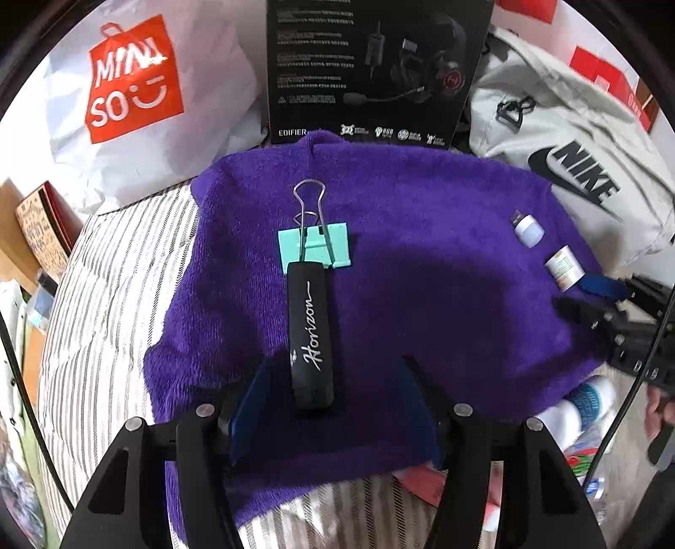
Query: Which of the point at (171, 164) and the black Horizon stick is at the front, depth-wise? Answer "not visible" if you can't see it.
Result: the black Horizon stick
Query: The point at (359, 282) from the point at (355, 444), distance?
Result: 9.2 cm
